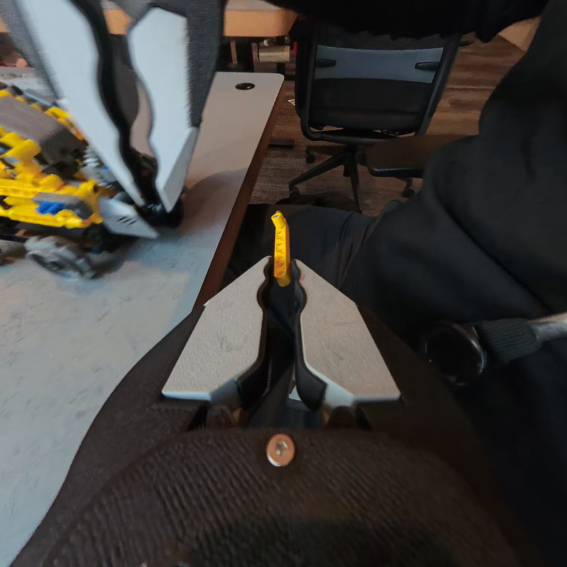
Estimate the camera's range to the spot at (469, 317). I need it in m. 0.156
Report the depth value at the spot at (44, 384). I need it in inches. 5.5
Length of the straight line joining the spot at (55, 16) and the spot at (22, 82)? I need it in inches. 15.8
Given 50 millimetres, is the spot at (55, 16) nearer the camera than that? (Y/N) N
